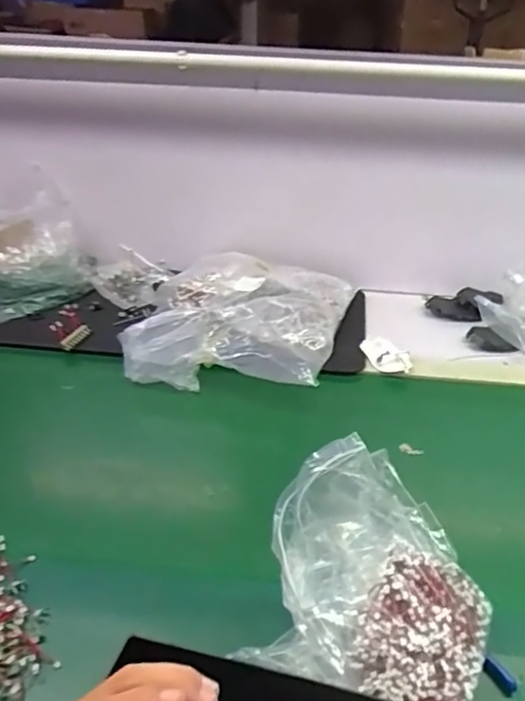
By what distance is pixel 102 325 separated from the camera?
1073 mm

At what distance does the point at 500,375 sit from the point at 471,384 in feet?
0.23

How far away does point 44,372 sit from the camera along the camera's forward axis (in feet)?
3.12

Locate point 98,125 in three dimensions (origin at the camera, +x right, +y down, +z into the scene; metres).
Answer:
(-0.283, -0.388, 1.088)

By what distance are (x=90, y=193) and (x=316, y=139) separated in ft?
1.45

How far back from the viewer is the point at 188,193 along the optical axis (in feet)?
3.79

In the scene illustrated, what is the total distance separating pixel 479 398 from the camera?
2.798 feet

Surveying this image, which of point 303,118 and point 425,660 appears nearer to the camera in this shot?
point 425,660

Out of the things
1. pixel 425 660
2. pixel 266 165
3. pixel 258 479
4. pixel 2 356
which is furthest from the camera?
pixel 266 165

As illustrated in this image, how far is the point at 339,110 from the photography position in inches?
39.78

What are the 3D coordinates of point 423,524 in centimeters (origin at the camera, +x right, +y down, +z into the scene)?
(16.5, 17.8, 60.3)

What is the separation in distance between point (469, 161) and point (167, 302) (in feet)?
1.91

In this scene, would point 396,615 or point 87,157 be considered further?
point 87,157

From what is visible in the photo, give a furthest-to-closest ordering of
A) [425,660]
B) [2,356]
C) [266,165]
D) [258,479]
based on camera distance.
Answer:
[266,165], [2,356], [258,479], [425,660]

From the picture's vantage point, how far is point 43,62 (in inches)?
40.42

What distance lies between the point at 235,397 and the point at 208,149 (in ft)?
1.57

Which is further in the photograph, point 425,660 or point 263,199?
point 263,199

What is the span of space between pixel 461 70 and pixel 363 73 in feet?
0.52

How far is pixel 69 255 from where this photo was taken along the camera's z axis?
116.0 cm

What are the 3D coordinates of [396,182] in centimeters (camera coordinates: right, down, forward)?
(24.5, -30.4, 109.6)

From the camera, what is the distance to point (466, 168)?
1.06 meters

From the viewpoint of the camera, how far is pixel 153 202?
118.2cm

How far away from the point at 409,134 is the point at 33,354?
28.16 inches
